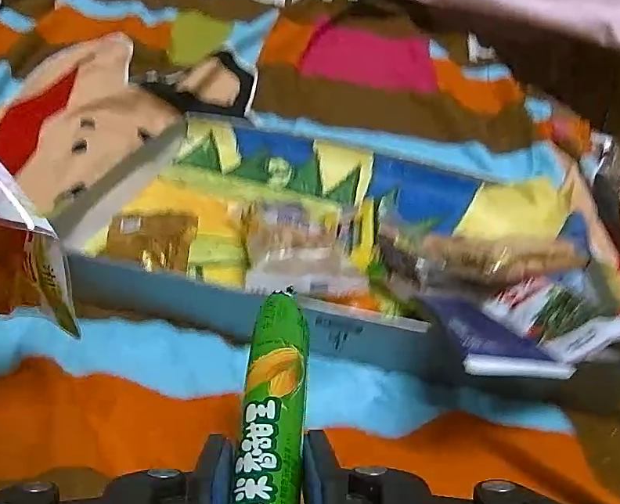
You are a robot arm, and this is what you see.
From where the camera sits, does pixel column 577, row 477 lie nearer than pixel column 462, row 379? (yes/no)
yes
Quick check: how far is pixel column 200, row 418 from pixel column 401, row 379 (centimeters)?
11.3
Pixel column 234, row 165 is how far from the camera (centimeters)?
50.6
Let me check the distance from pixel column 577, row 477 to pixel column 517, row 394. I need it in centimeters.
7.5
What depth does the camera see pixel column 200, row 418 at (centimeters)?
23.4
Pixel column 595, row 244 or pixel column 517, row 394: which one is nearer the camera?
pixel column 517, row 394
